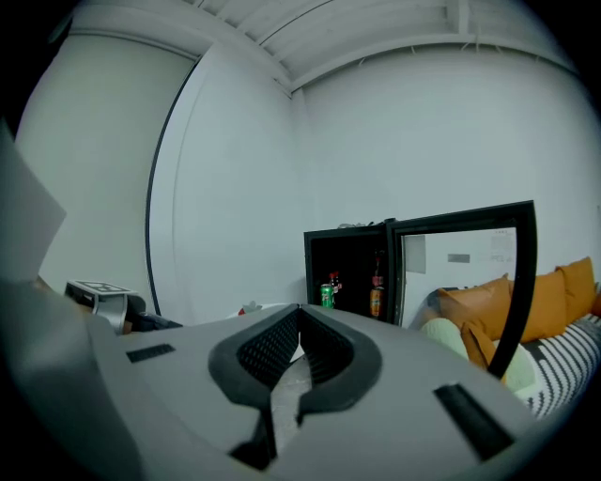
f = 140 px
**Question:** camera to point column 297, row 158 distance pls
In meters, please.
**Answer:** About 1.177 meters

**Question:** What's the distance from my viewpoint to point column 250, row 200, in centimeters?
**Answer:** About 79.9 centimeters

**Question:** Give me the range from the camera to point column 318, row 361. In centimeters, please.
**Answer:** About 8.0 centimeters

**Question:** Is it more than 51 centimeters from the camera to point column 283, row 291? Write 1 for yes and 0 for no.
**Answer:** 1

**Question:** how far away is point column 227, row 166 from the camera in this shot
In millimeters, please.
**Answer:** About 687 millimeters

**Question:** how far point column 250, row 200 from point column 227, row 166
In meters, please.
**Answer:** About 0.231 meters

